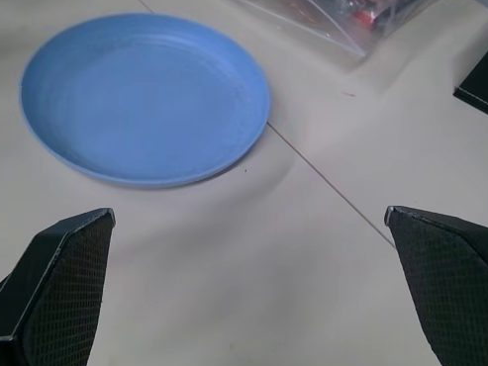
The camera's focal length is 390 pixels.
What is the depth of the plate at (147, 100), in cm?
31.2
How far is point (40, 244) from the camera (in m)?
0.074
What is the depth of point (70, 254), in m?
0.074
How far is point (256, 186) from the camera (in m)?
0.303
